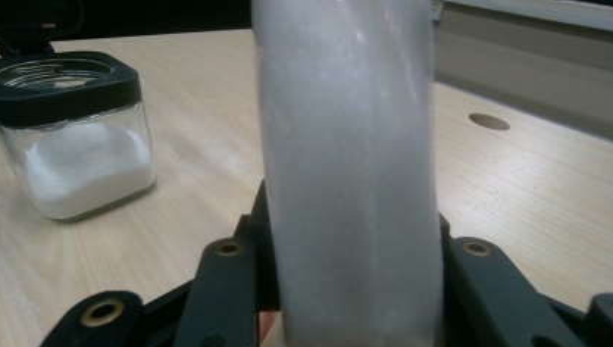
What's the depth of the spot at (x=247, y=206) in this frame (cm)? 22.8
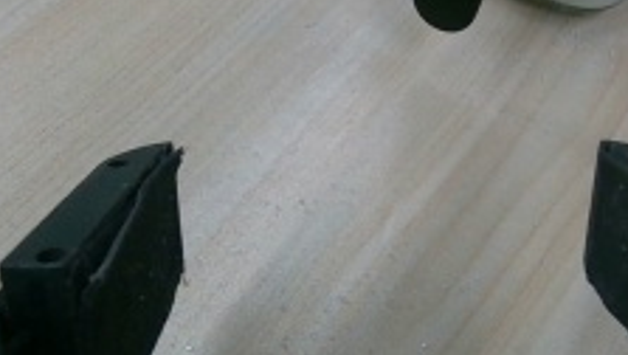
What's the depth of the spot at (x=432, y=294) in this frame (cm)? 13.2
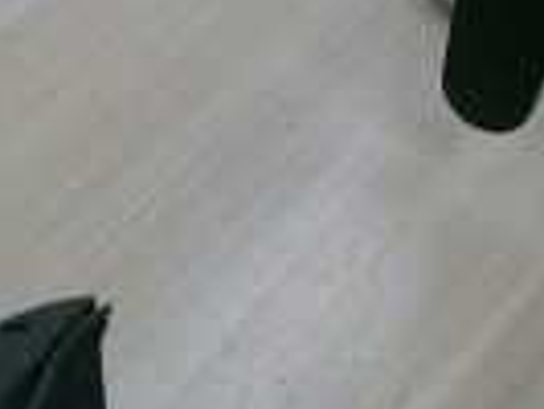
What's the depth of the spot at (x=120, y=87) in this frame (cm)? 17.6
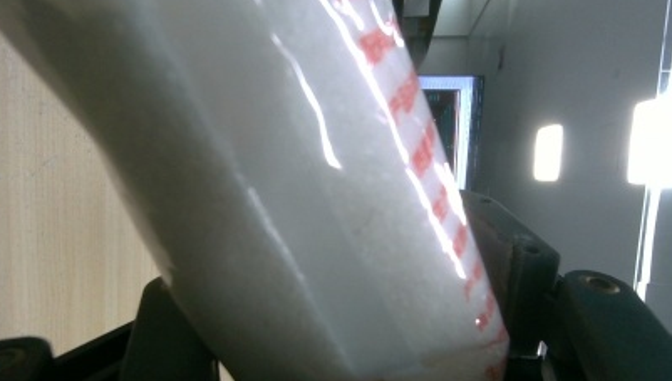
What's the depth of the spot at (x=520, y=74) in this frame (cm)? 224.7
